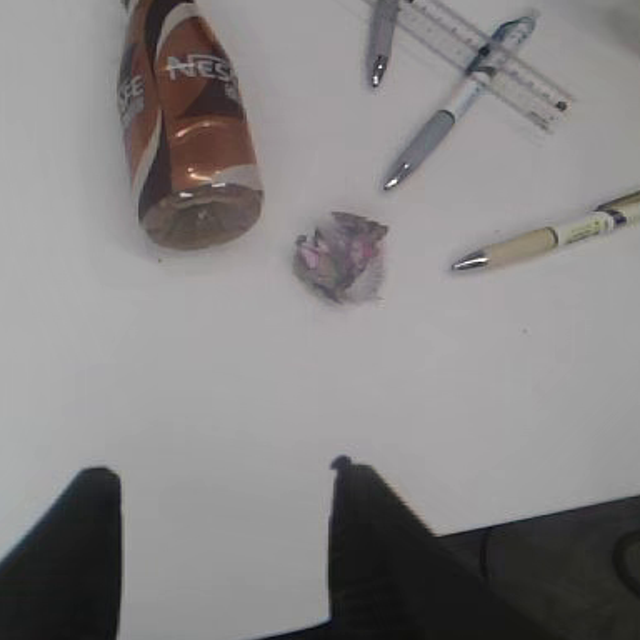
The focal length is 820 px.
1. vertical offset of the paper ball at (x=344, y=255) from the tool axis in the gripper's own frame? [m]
0.04 metres down
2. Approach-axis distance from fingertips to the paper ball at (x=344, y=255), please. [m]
~0.26 metres
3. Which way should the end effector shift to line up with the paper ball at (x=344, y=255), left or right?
Right
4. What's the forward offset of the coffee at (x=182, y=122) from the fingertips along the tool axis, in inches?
~10 inches
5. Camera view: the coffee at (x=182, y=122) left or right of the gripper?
Left
